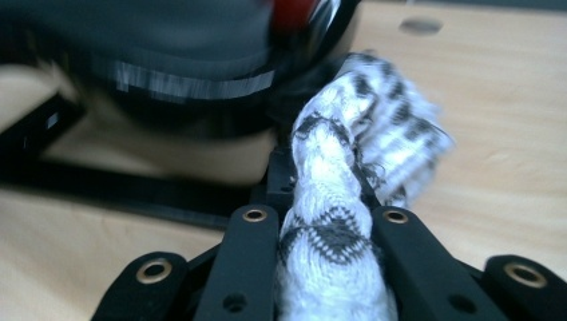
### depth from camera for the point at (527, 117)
The depth of the point at (527, 117) is 23.3 cm.

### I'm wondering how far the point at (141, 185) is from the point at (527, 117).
A string stretched from the point at (527, 117) to the point at (141, 185) would measure 30.2 cm.

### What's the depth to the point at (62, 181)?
In camera coordinates, the point at (62, 181) has a depth of 20.8 cm.

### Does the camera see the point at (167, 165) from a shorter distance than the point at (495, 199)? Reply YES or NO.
NO

